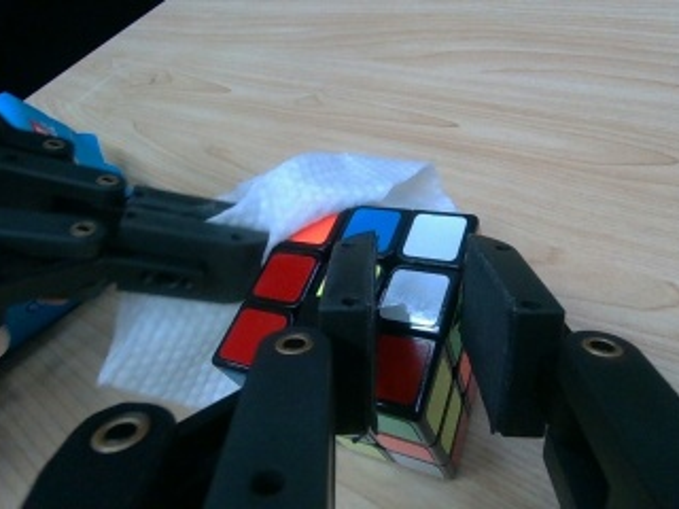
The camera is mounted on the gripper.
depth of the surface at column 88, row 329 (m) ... 0.22
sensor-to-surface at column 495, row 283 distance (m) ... 0.08
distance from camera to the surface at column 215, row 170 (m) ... 0.27
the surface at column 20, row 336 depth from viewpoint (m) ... 0.22
